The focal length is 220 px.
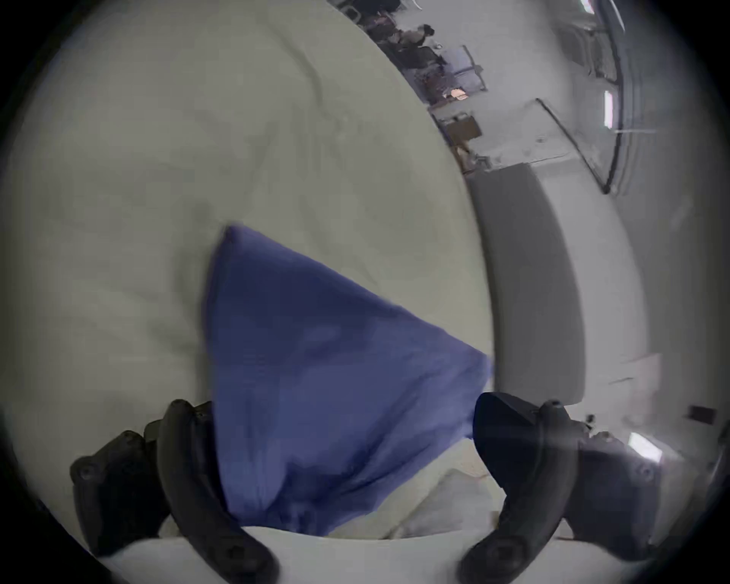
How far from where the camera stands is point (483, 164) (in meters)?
3.65

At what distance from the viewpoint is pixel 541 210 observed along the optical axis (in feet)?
2.99

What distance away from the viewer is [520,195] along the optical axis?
1.01 meters

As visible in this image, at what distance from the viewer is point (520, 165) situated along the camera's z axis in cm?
104.1

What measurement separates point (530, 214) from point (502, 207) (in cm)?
18.2

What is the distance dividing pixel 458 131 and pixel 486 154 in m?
3.33

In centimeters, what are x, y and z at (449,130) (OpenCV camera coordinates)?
(205.1, -393.0, 404.9)

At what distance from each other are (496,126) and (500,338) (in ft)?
26.48

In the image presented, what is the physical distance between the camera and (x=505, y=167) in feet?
3.62

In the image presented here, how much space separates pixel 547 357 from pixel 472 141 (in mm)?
8183

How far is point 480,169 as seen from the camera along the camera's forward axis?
11.830 feet

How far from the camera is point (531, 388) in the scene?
0.73 meters

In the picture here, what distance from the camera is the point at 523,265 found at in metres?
0.92

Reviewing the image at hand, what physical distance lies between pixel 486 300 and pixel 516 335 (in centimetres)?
24.0

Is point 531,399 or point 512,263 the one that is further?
point 512,263

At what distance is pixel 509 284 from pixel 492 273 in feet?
0.37

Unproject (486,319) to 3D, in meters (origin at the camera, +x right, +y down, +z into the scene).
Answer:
(0.529, 0.115, 0.847)

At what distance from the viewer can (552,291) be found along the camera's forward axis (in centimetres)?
79.5

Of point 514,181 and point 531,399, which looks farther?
point 514,181

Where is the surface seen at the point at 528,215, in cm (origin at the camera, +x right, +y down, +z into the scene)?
(92.6, -43.8, 95.7)
